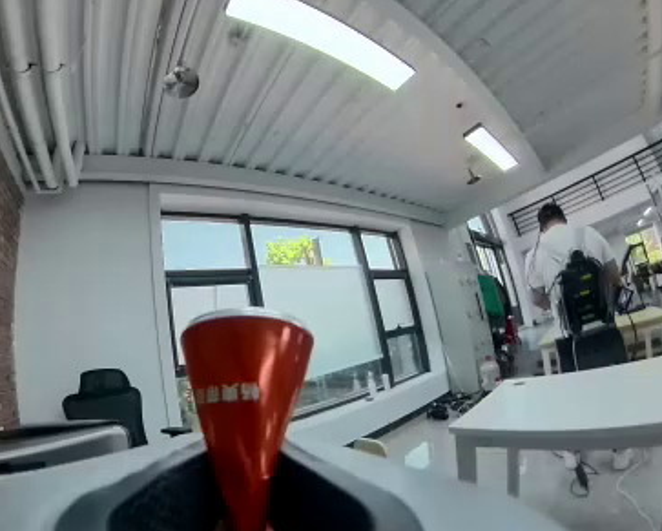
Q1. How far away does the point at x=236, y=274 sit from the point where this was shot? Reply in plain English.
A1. Relative to the camera, the point at x=236, y=274 sits at a depth of 2.557 m.

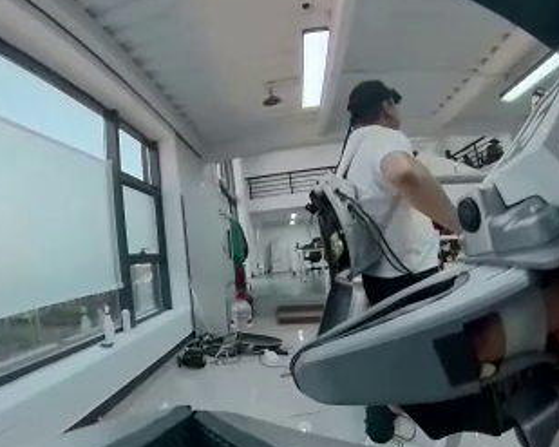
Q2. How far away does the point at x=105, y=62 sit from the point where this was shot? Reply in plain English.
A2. Relative to the camera, the point at x=105, y=62 sits at a depth of 1.888 m.

